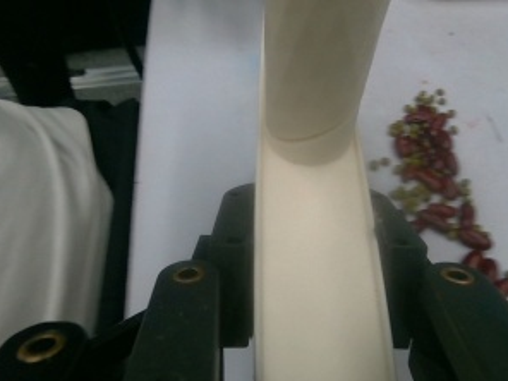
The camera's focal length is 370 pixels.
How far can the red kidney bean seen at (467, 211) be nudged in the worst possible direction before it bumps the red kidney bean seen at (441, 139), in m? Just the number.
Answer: 0.037
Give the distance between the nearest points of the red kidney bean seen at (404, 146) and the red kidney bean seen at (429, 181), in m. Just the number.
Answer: 0.013
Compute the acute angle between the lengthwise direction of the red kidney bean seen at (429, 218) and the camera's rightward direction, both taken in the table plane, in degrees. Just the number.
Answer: 36
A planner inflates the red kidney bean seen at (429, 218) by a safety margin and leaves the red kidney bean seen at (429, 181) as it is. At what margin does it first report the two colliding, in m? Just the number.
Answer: 0.016
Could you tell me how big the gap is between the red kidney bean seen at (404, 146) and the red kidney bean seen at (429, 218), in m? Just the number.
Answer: 0.039
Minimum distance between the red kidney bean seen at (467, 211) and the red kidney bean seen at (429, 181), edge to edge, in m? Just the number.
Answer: 0.012
